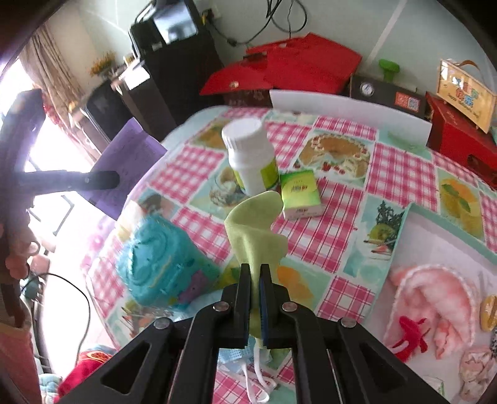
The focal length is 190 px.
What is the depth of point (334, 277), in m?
0.18
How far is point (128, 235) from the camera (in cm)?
29.6
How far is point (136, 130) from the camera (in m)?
0.17
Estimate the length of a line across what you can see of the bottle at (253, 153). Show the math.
Real size ~ 5.7 cm
Edges: (229, 163), (273, 146)
Size in the image = sqrt((273 - 229)**2 + (163 - 146)**2) = 47 px
